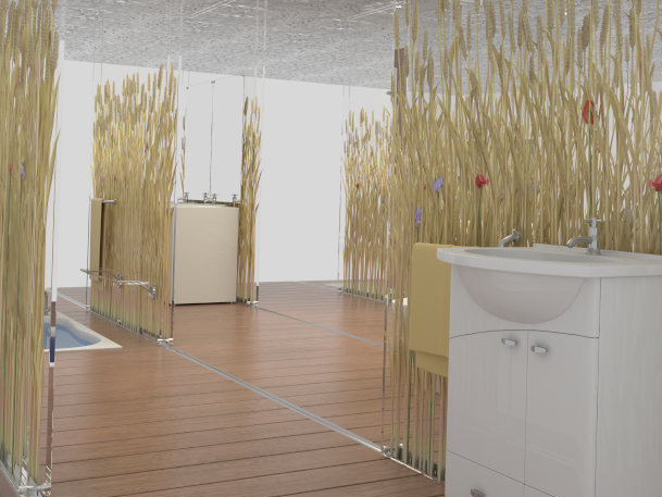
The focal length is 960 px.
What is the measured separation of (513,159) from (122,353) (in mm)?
3384

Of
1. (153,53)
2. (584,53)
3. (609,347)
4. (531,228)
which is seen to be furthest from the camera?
(153,53)

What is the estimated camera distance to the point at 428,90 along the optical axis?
130 inches

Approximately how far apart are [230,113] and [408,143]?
16.4 feet

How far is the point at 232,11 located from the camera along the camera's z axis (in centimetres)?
828

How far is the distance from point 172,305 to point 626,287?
13.5ft

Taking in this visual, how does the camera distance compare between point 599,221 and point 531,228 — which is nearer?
point 599,221

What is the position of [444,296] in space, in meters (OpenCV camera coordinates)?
(0.36, 0.15, 3.03)

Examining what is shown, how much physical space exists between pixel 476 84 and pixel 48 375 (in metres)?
1.62

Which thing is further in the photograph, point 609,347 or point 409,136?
point 409,136

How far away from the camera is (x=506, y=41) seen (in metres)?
2.91

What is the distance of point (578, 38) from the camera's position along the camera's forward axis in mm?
2619

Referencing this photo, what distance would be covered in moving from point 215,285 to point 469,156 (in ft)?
17.0

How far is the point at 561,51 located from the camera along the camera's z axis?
268 cm

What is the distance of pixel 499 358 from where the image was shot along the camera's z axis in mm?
2461

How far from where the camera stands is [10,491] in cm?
332

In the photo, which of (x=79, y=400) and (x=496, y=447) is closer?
(x=496, y=447)

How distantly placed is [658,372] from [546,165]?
0.74 m

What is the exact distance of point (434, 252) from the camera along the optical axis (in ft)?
10.1

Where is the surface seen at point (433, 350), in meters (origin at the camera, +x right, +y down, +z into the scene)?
(0.33, 0.32, 3.08)

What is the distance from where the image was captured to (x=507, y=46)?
2.91 meters

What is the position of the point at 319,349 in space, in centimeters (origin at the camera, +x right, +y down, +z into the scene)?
(-7, 61, 593)

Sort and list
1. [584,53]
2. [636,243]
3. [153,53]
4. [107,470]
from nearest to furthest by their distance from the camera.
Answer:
[636,243]
[584,53]
[107,470]
[153,53]
